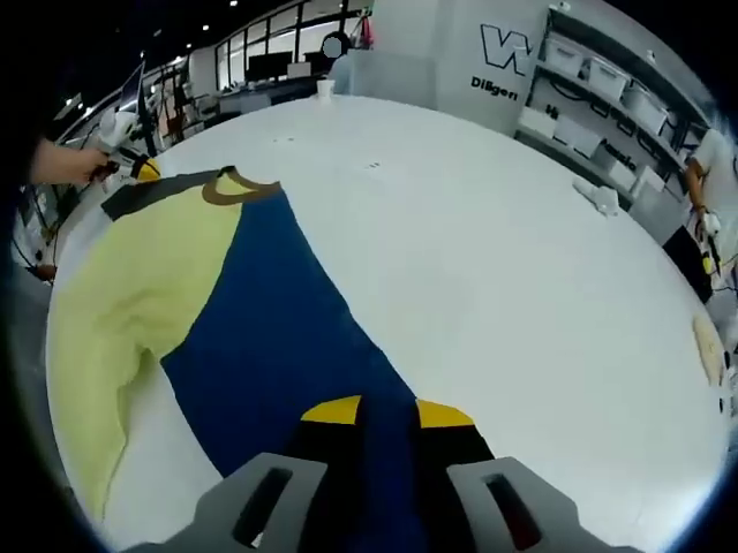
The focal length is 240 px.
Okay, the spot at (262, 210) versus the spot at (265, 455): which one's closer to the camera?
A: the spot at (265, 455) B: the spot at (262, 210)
A
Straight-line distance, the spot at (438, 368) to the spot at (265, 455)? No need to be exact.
4 inches
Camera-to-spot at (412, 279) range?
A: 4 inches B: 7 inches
B
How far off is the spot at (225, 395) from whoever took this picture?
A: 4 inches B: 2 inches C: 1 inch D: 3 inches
A
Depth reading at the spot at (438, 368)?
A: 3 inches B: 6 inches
B
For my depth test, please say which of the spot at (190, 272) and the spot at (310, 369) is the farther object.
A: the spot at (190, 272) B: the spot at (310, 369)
A
